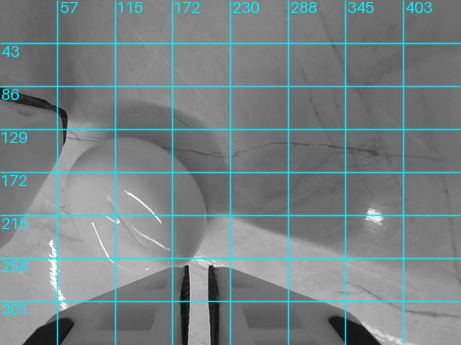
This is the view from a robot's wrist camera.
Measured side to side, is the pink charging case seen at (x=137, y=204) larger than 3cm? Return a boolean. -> True
